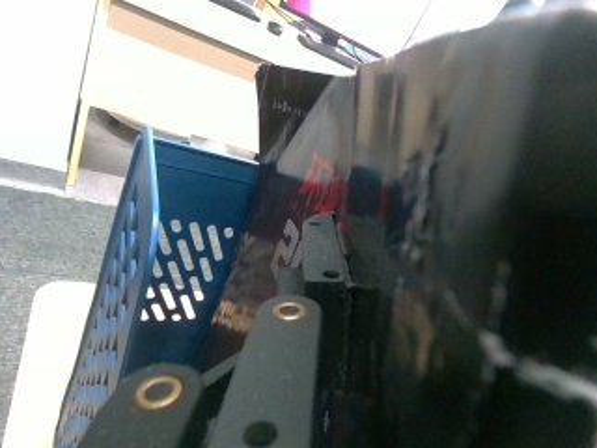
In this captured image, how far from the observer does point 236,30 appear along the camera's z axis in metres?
1.436

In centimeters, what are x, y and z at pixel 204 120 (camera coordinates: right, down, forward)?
(-35.7, -39.4, 154.6)

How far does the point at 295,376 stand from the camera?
58 millimetres

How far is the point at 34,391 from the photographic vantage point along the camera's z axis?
337 millimetres

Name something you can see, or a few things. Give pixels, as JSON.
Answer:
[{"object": "glossy cover", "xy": [329, 191]}]

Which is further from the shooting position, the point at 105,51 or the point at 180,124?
the point at 180,124

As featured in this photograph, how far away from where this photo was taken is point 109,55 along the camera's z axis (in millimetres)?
1302

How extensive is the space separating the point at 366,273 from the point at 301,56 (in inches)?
63.96

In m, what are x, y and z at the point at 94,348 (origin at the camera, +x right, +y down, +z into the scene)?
(-0.110, 0.067, 0.219)

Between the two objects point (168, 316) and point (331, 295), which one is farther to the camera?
point (168, 316)

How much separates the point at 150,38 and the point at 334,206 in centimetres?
141.3

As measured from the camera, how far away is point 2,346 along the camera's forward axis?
97.4 cm

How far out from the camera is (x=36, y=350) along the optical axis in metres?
0.363

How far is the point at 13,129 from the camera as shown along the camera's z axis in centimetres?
132.8

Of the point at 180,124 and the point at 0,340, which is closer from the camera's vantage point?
the point at 0,340

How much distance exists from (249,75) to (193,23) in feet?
0.827

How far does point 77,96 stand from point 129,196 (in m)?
1.354

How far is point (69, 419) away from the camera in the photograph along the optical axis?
25.7 centimetres
